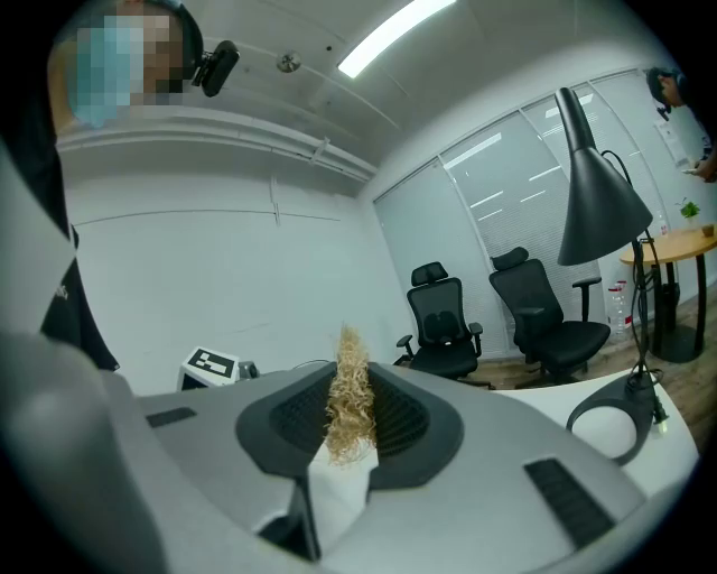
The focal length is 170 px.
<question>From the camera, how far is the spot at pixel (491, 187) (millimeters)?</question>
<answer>1314 mm</answer>
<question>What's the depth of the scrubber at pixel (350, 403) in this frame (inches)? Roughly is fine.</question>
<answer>4 in</answer>
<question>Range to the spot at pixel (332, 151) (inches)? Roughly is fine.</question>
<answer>66 in</answer>
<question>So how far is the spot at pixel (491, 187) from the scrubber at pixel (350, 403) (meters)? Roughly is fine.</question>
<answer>2.09 m</answer>
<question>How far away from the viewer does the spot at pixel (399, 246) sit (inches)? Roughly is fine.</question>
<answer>87 in</answer>
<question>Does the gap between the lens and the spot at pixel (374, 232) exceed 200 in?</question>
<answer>No</answer>
